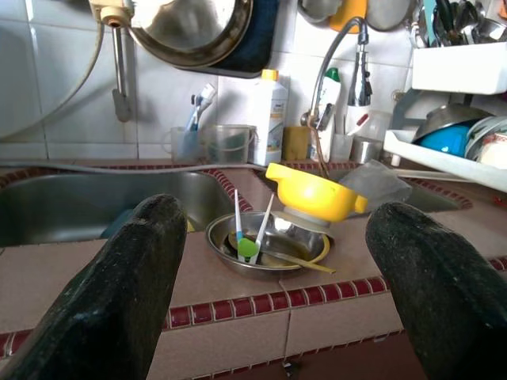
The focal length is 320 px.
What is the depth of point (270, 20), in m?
0.692
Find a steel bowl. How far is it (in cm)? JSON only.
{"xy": [191, 33], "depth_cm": 62.7}
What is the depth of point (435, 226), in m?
0.079
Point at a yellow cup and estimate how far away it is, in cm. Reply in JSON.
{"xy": [306, 193], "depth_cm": 38.6}
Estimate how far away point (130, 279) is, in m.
0.062
